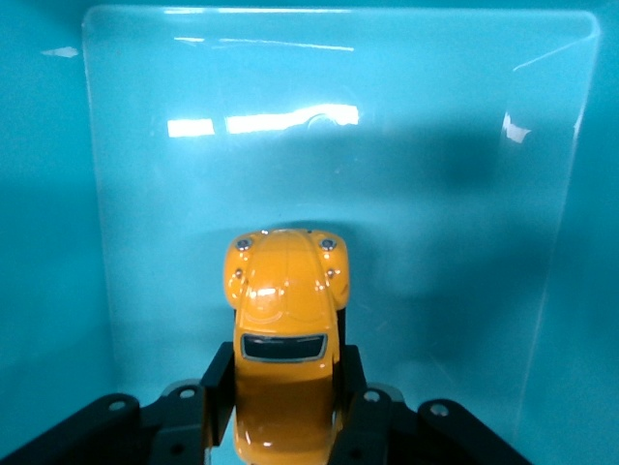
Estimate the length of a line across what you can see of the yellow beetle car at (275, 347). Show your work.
Physical size ≈ 3.7 cm
Opposite edges: (234, 347), (339, 347)
Size in pixels = 339 − 234 = 105 px
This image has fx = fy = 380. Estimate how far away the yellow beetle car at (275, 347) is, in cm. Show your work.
Depth = focal length × physical size ÷ size in pixels = 380 × 3.7 ÷ 105 = 13.4 cm
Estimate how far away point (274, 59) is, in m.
0.16
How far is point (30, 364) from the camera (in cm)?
15.0
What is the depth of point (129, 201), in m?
0.18
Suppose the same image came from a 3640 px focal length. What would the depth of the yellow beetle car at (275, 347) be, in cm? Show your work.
Depth = focal length × physical size ÷ size in pixels = 3640 × 3.7 ÷ 105 = 128.3 cm
